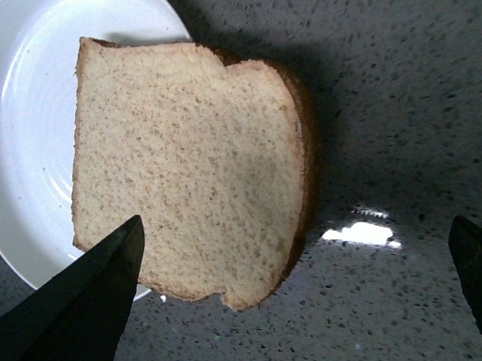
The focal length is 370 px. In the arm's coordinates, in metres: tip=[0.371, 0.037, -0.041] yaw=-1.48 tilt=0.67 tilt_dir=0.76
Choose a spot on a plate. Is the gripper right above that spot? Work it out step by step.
Plate: pixel (19, 91)
Where the gripper would land: (320, 206)
Offset right in the image ≈ -0.202 m
Offset up in the image ≈ 0.050 m
Image right, in the arm's axes = (cos(yaw), sin(yaw)) = (cos(-1.48), sin(-1.48)) = (0.091, -0.996)
Image up, in the arm's axes = (-sin(yaw), cos(yaw)) = (0.996, 0.091)
Move = offset right * image right + offset up * image up = -0.202 * (0.091, -0.996) + 0.050 * (0.996, 0.091) = (0.031, 0.206) m
Goal = tip + move = (0.371, 0.037) + (0.031, 0.206) = (0.402, 0.243) m
Length of the move = sqrt(0.031^2 + 0.206^2) = 0.208 m
Lined up (within 0.02 m)? 0.208 >= 0.02, so no
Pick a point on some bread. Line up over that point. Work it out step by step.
Bread: pixel (196, 142)
Where the gripper would land: (320, 206)
Offset right in the image ≈ -0.049 m
Offset up in the image ≈ 0.021 m
Image right, in the arm's axes = (cos(yaw), sin(yaw)) = (cos(-1.48), sin(-1.48)) = (0.091, -0.996)
Image up, in the arm's axes = (-sin(yaw), cos(yaw)) = (0.996, 0.091)
Move = offset right * image right + offset up * image up = -0.049 * (0.091, -0.996) + 0.021 * (0.996, 0.091) = (0.016, 0.051) m
Goal = tip + move = (0.371, 0.037) + (0.016, 0.051) = (0.387, 0.088) m
Length of the move = sqrt(0.016^2 + 0.051^2) = 0.053 m
Lined up before the move (within 0.02 m)? 0.053 >= 0.02, so no
